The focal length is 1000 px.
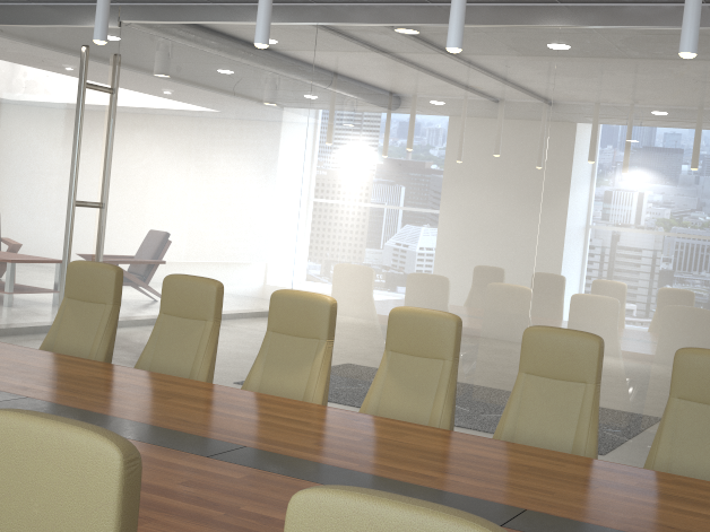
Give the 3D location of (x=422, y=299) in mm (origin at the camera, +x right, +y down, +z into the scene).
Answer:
(503, 253, 7459)

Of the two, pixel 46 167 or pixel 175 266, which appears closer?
pixel 175 266

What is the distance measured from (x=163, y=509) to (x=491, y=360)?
4265 mm

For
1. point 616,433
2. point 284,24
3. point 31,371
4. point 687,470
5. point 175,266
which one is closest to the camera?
point 687,470

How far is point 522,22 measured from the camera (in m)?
7.05

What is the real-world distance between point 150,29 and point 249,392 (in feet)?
14.7

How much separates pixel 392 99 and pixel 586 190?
168cm

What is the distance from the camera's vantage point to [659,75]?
660cm

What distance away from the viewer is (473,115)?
7.27m

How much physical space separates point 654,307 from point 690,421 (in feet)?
6.41

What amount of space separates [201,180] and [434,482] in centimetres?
514

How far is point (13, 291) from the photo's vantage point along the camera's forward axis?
9.51 meters

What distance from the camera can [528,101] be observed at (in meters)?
7.05

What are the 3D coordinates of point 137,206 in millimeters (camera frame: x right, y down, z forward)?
(-1862, -517, 8798)

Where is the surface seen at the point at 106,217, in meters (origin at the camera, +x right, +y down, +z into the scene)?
(-2.16, -0.43, 8.96)

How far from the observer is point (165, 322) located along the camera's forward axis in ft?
20.8

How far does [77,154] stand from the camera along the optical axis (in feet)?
29.1

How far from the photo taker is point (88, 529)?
2018 mm

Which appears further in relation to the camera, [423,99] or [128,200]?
[128,200]

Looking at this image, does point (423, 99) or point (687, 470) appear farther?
point (423, 99)

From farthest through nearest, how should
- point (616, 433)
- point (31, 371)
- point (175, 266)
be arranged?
point (175, 266) > point (616, 433) > point (31, 371)

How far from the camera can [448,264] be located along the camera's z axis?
7.36 metres

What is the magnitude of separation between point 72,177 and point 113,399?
445cm
